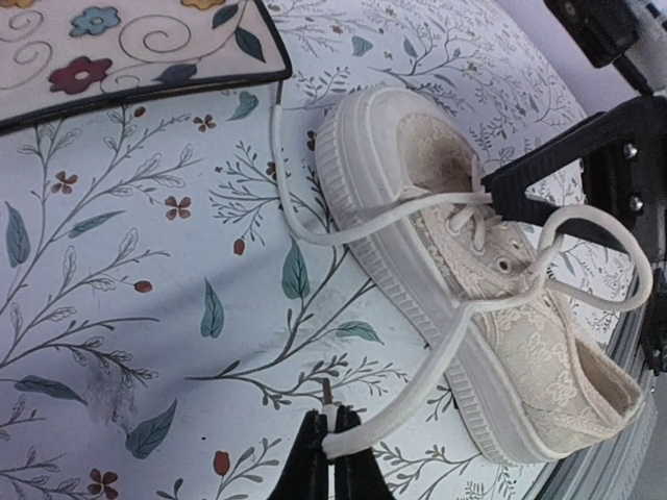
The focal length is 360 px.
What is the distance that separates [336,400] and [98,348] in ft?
0.364

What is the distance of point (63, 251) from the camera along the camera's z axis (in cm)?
13.1

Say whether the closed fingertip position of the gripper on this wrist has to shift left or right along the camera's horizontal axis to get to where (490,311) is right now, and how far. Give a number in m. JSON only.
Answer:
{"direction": "right", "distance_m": 0.071}

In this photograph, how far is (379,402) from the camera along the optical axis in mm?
166

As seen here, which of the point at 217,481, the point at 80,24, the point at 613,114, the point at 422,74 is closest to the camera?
the point at 613,114

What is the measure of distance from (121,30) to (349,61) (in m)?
0.168

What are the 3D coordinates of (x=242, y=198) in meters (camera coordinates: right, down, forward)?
(-0.045, -0.024, 0.176)

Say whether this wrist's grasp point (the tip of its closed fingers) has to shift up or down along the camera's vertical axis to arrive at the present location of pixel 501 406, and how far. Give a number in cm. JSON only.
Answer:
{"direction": "down", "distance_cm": 3.0}

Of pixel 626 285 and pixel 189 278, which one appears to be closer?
pixel 189 278

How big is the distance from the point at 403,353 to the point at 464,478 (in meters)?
0.089

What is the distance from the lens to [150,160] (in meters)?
0.163

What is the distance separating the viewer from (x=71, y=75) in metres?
0.146

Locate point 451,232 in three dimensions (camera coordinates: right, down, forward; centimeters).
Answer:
(5.6, -0.6, 15.7)

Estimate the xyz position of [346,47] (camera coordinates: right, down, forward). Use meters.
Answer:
(0.013, -0.159, 0.255)

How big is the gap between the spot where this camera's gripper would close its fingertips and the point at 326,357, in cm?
7.1

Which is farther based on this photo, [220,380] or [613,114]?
[220,380]

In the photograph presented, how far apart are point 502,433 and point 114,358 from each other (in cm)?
19.3

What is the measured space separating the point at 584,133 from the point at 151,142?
0.662 feet

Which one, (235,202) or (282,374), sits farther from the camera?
(235,202)

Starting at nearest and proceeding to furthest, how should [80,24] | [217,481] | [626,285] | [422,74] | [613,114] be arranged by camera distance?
[613,114], [217,481], [80,24], [422,74], [626,285]

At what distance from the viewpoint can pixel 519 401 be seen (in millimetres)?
145

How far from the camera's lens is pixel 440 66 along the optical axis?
304 millimetres

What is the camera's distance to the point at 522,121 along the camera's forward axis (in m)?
0.336

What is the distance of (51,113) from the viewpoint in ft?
0.420

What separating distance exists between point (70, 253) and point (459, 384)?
0.207 metres

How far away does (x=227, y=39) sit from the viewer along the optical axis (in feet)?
0.645

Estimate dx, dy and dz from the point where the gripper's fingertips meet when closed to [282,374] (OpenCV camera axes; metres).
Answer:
(-0.022, 0.007, 0.060)
